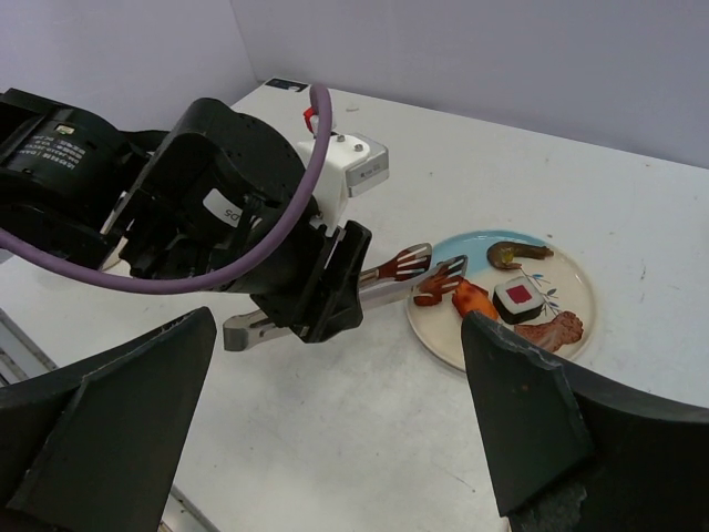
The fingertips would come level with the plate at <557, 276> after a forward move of 0.23 m.
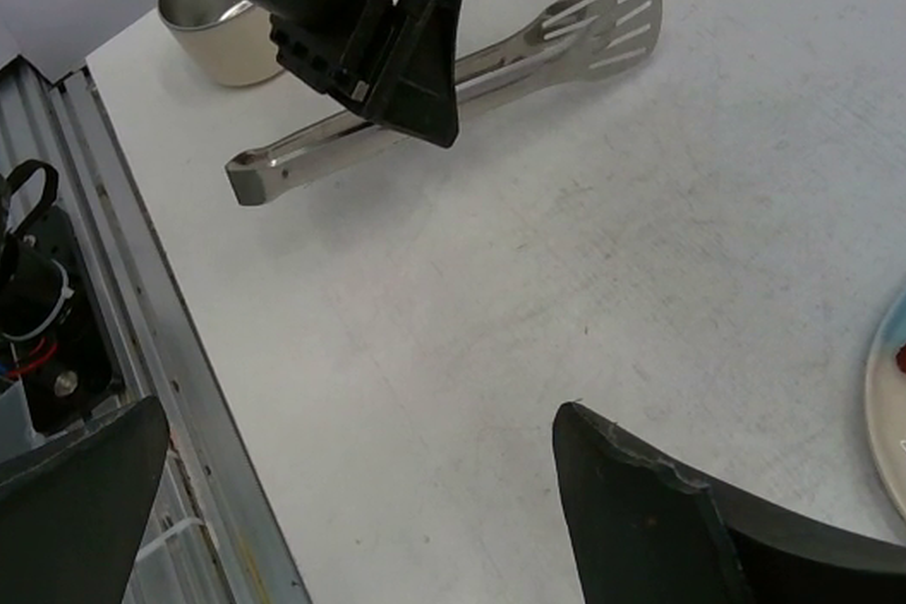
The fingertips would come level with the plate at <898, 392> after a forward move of 0.09 m.
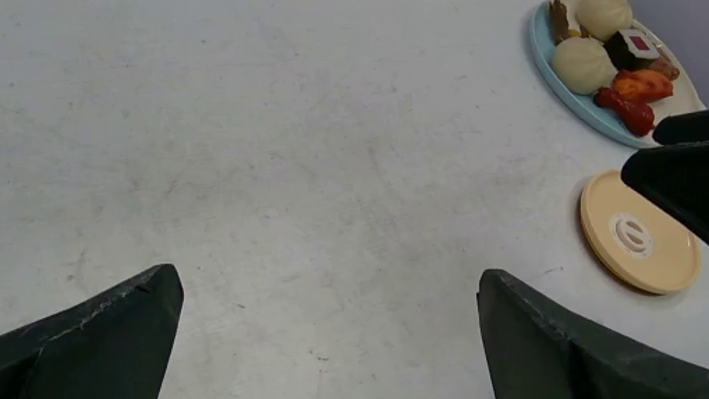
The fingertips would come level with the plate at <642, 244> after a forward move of 0.19 m.
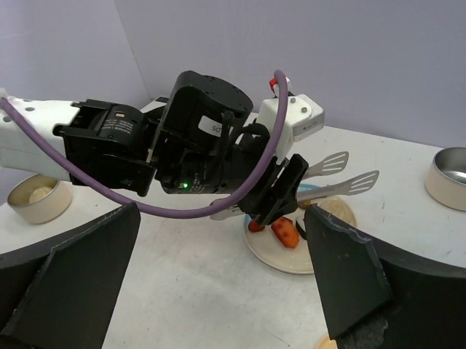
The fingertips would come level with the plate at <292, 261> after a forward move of 0.11 m.
